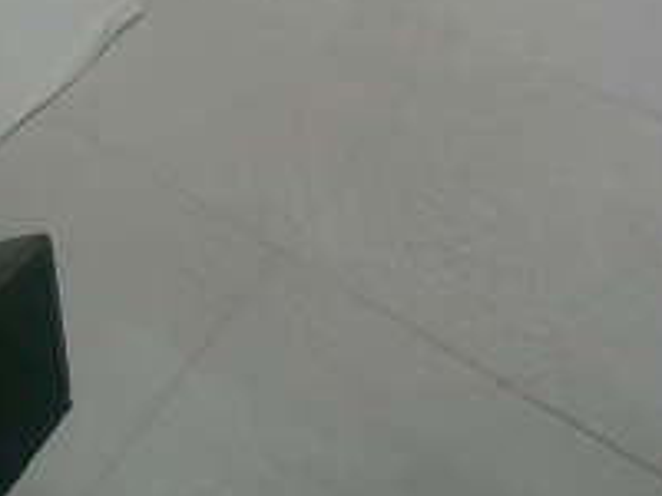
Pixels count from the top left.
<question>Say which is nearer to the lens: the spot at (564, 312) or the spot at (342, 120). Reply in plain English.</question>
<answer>Between the spot at (342, 120) and the spot at (564, 312), the nearer to the camera turns out to be the spot at (564, 312).</answer>
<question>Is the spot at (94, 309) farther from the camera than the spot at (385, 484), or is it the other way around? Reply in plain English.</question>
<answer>Between the spot at (94, 309) and the spot at (385, 484), the more distant from the lens is the spot at (94, 309).</answer>
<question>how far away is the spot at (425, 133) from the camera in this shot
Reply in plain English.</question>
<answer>From the look of it, the spot at (425, 133) is 21.2 centimeters from the camera.</answer>
